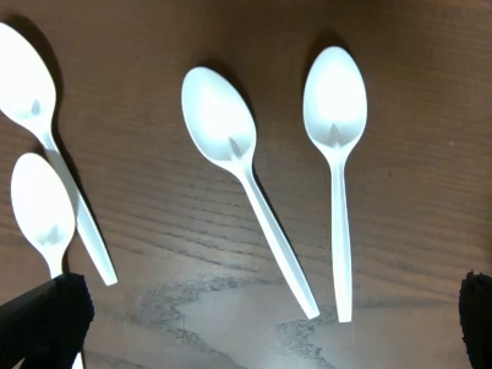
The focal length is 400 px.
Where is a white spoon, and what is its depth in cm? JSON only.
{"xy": [39, 195], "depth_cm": 23.5}
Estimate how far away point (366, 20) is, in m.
0.239
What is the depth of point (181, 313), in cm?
25.0
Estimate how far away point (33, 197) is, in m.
0.235
